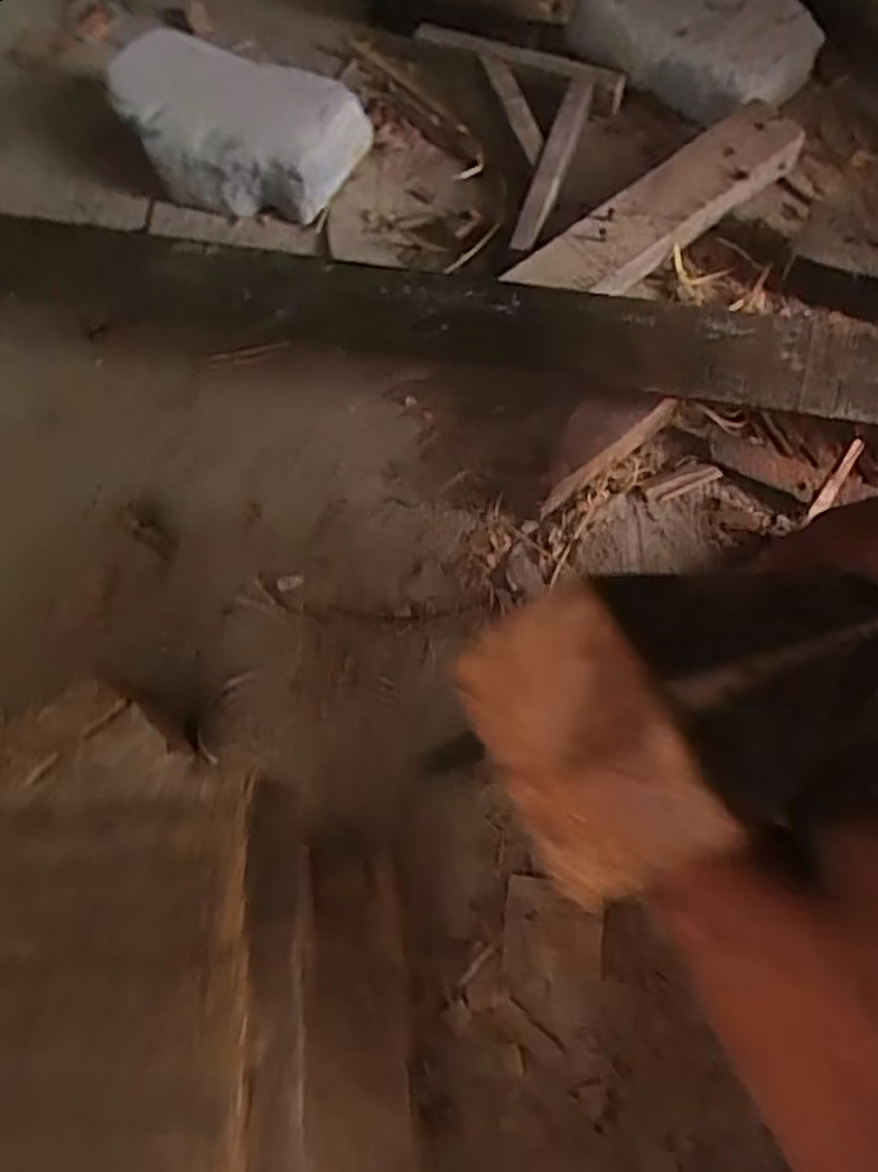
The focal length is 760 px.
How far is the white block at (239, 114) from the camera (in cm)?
65.3
